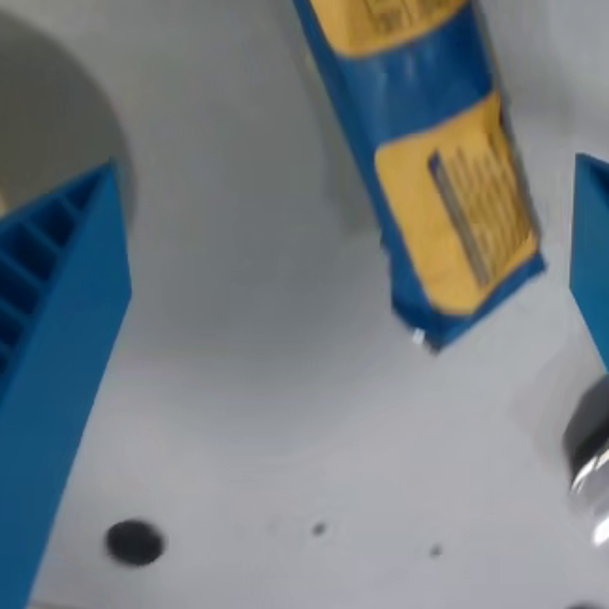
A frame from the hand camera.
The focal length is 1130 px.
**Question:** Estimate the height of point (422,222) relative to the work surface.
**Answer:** 2.8 cm.

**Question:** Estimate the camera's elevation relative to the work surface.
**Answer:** 26.1 cm.

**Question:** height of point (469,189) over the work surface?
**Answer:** 2.7 cm.

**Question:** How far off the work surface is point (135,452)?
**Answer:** 0.0 cm.

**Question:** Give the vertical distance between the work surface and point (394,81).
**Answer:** 2.8 cm.

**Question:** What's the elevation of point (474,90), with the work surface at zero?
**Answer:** 2.6 cm.

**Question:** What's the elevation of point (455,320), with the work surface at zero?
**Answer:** 2.7 cm.

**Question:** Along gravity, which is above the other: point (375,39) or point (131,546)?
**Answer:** Point (375,39).

